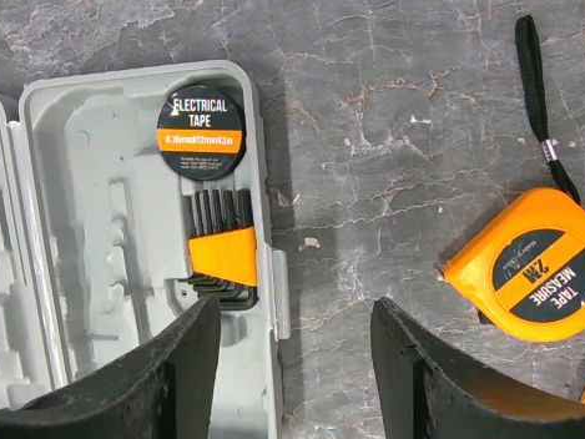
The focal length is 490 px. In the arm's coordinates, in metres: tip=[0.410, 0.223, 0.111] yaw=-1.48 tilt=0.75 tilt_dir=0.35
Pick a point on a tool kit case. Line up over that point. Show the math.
Tool kit case: at (51, 223)
Where the gripper would land: (339, 256)
Error right in the image ≈ -0.151 m
Error up in the image ≈ 0.015 m
Image right, in the arm's axes = (cos(yaw), sin(yaw)) = (cos(-1.48), sin(-1.48)) = (0.091, -0.996)
Image up, in the arm's axes = (-sin(yaw), cos(yaw)) = (0.996, 0.091)
Move = error right × image right + error up × image up = -0.151 × (0.091, -0.996) + 0.015 × (0.996, 0.091) = (0.001, 0.152) m
Target = tip + move = (0.410, 0.223) + (0.001, 0.152) = (0.411, 0.375) m
Distance to move = √(0.001² + 0.152²) = 0.152 m
Already lined up (within 0.02 m)? 0.152 ≥ 0.02, so no
